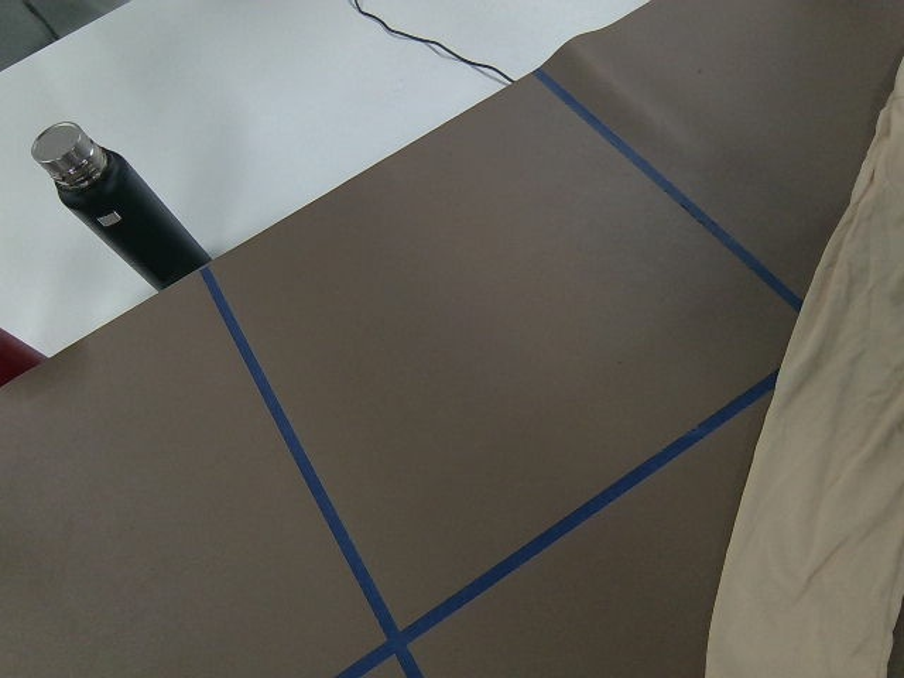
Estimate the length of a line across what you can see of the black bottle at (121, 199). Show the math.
Real size ≈ 6.6 cm
Endpoints: (92, 229), (142, 180)
Apparent size = √((142 - 92)² + (229 - 180)²) = 70 px
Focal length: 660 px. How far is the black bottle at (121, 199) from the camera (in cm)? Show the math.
Distance from the camera = focal length × real size / apparent size = 660 × 6.6 / 70 = 62.2 cm
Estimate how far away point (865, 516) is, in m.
0.45
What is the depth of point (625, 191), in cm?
60.4
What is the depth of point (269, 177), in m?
0.83
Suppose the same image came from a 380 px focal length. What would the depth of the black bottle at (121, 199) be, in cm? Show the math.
Distance from the camera = focal length × real size / apparent size = 380 × 6.6 / 70 = 35.8 cm
